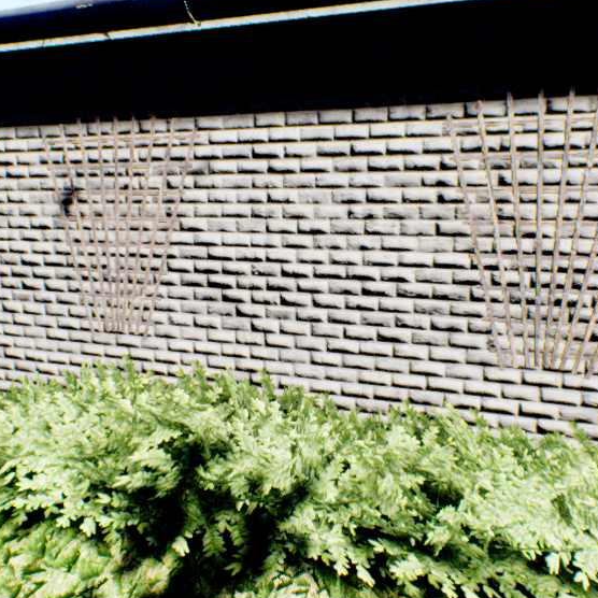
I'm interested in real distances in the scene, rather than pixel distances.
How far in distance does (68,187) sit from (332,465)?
318 cm

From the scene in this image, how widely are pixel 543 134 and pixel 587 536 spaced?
94.7 inches

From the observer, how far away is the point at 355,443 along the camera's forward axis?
220cm

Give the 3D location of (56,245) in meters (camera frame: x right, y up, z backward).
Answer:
(-2.26, 0.50, -3.11)

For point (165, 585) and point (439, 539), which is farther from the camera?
point (165, 585)

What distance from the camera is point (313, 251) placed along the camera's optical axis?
2.70 metres

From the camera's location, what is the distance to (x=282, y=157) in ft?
8.70

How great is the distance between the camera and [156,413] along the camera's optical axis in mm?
2326

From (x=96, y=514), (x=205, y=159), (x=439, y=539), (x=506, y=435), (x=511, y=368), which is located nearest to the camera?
(x=439, y=539)

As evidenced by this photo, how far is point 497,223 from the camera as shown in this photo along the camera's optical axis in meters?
2.44

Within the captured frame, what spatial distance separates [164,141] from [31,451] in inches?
99.2

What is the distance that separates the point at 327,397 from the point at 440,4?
2792mm

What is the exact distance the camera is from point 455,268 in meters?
2.54

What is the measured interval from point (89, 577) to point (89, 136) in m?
3.25

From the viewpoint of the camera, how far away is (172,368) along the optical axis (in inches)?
120

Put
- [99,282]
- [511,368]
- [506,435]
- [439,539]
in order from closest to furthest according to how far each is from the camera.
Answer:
[439,539] → [506,435] → [511,368] → [99,282]

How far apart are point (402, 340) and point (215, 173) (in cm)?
200

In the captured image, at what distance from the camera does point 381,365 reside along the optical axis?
8.96ft

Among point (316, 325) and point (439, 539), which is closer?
point (439, 539)

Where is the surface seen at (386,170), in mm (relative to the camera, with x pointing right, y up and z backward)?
(648, 959, -2533)

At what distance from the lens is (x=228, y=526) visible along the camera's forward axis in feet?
6.76

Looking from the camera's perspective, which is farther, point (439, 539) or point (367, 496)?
point (367, 496)

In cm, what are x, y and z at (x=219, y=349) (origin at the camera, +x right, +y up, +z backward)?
(-68, -42, -295)
